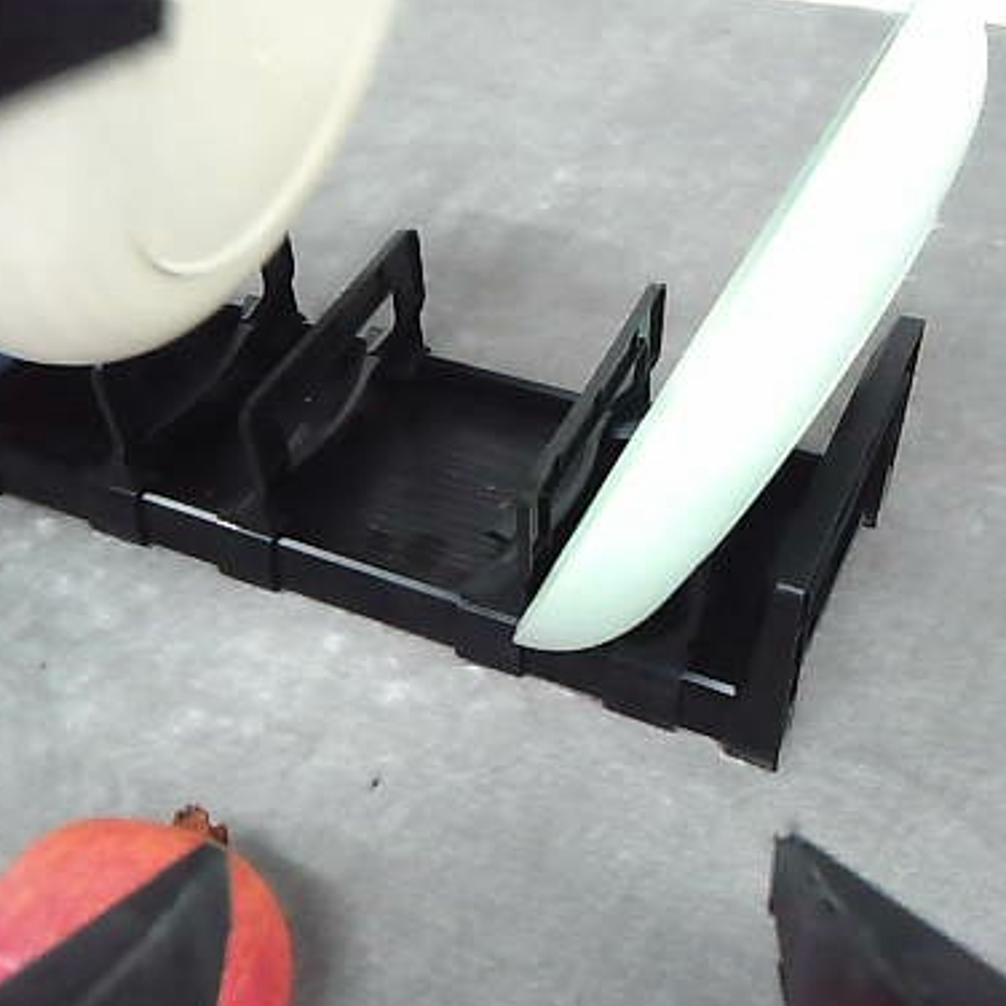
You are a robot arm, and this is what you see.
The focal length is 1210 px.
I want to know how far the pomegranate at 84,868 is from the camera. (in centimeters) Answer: 27.0 cm
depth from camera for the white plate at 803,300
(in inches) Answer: 9.3 in
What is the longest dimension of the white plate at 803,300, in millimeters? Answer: 163 mm
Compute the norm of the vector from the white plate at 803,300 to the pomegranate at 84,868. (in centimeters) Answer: 19.5 cm
